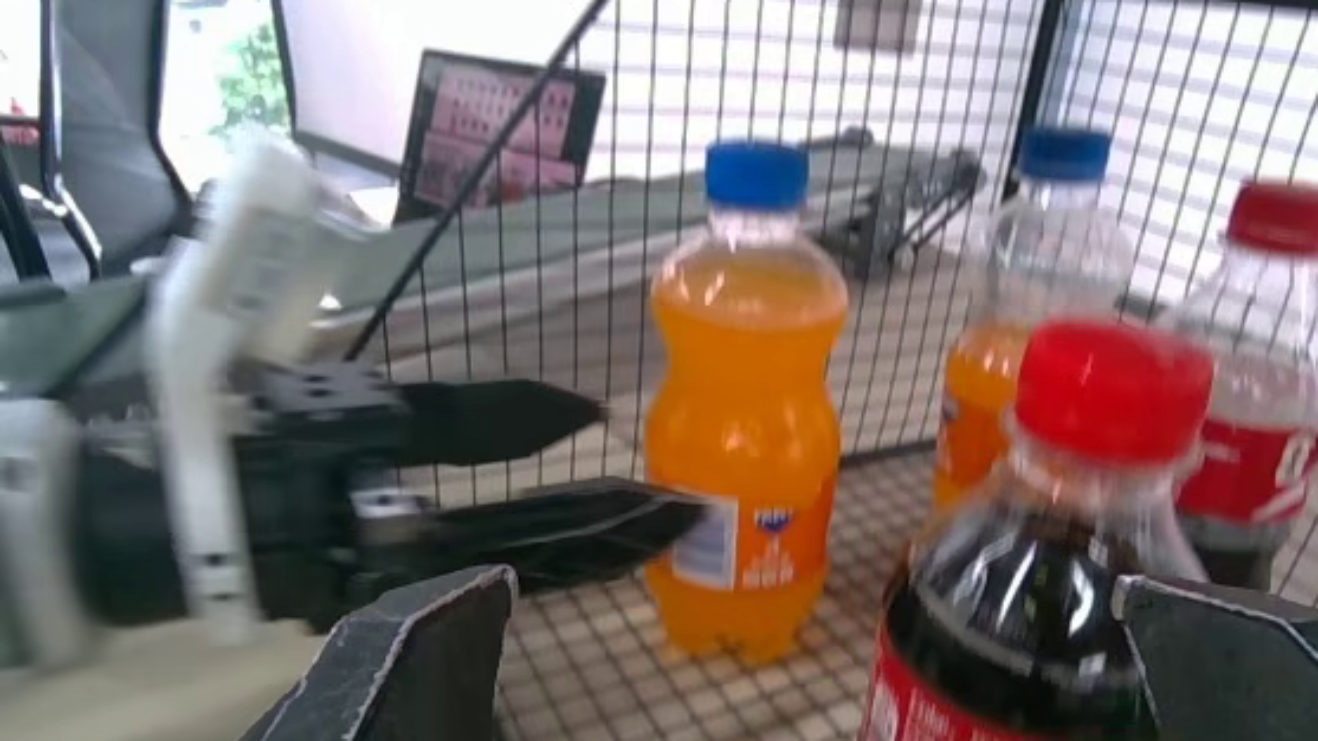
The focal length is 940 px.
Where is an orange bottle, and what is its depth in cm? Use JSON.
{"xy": [748, 304], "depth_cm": 26.4}
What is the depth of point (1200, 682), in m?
0.089
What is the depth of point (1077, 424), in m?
0.155
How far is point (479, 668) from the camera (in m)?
0.090
